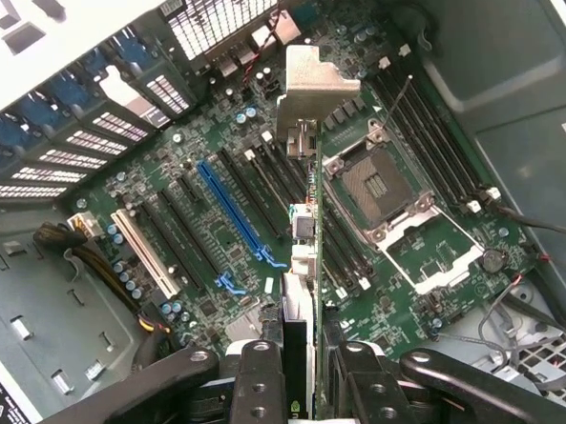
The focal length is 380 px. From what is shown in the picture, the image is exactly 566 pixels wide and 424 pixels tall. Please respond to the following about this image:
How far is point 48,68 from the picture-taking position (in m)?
0.17

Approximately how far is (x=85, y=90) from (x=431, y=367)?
21.7 cm

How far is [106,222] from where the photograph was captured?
0.32m

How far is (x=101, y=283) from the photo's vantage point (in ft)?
1.01

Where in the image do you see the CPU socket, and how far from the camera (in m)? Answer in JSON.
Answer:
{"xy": [380, 182], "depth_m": 0.329}

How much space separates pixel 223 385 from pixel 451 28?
288 millimetres

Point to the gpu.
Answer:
[308, 206]

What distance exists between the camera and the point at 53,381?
0.20 m

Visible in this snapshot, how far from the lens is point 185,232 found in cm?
32.2

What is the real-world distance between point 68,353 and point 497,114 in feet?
1.11

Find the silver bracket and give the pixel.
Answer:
(313,87)

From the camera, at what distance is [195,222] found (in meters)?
0.33

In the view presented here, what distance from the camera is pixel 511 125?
276 mm

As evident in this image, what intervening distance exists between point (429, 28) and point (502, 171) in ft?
0.44

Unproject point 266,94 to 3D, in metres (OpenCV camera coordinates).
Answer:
(-0.014, -0.101, 0.322)

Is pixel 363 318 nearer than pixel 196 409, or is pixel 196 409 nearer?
pixel 196 409

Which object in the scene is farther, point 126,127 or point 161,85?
point 126,127

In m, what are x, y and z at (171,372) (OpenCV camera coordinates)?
(-0.028, 0.041, 0.095)

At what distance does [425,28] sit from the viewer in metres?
0.30

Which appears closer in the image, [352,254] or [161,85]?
[161,85]
